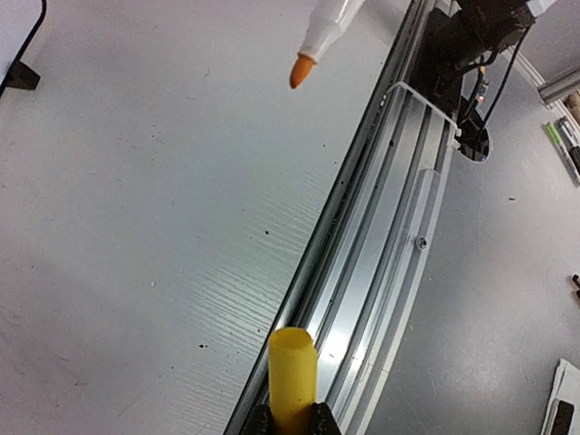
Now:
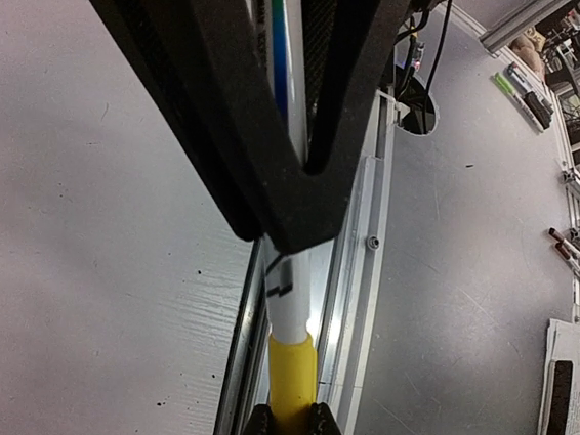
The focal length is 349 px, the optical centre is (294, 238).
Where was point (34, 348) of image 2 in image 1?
[92, 266]
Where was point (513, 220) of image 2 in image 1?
[543, 258]
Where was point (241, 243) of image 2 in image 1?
[308, 215]
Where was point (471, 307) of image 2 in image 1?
[494, 326]
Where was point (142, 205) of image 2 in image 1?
[227, 161]
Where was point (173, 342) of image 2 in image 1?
[229, 289]
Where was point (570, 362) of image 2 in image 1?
[572, 406]
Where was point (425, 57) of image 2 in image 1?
[488, 94]
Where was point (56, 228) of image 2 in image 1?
[142, 162]
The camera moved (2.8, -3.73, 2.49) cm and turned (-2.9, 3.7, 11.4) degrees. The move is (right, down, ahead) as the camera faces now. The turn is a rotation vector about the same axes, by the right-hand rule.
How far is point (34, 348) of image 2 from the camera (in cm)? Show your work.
In image 1: (92, 266)
Lens distortion: too large to triangulate
Depth ~ 18.7 cm
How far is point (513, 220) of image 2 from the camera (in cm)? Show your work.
In image 1: (543, 258)
Lens distortion: too large to triangulate
Depth ~ 41.7 cm
